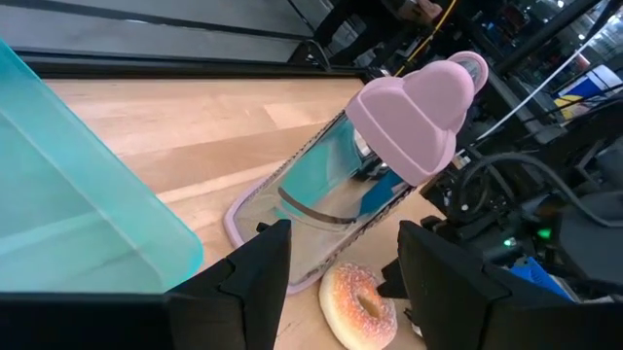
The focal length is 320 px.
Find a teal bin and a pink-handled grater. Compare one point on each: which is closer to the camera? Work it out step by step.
Teal bin: at (95, 239), depth ≈ 24.5 cm
Pink-handled grater: at (385, 145), depth ≈ 20.6 cm
Depths: 20.6 < 24.5
Closer: pink-handled grater
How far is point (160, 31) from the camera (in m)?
1.792
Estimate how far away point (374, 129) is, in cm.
20.7
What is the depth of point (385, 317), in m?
0.344
